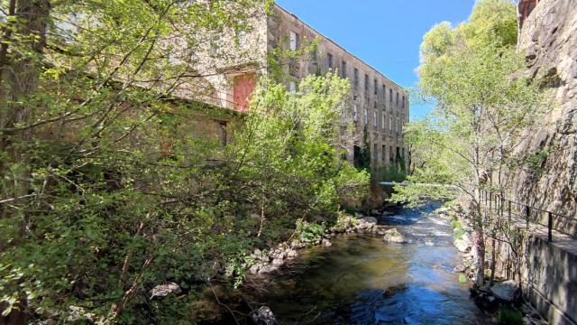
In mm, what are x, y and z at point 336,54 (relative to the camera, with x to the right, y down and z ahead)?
(3902, -8715, 26844)

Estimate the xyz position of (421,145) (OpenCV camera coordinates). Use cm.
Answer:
(455, -57, 1137)

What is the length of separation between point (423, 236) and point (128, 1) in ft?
62.1

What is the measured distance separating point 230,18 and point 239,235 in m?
3.01

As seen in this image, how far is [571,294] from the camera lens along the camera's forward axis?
21.0 feet

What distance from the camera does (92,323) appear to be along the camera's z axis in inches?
194

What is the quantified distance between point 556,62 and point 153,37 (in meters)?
14.6

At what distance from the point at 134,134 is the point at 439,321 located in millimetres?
8542

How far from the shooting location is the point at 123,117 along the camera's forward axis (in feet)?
13.8

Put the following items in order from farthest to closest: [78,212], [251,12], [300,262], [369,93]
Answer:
[369,93], [300,262], [251,12], [78,212]

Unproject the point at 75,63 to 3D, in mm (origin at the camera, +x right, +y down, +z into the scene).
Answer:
(-2327, -1077, 3621)

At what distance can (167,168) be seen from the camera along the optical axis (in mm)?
4246

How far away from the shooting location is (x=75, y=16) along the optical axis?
3.41 m

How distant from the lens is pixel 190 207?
4.61 metres

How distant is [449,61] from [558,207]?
5.28 meters

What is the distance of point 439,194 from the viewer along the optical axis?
10.1 m

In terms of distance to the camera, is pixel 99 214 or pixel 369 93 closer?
pixel 99 214

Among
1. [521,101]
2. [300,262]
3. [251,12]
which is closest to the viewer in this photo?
[251,12]

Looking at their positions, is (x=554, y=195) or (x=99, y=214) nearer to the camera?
(x=99, y=214)

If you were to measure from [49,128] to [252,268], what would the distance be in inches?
371

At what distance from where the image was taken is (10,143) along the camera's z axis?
11.1 feet

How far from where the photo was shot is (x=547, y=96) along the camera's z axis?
10.5 metres
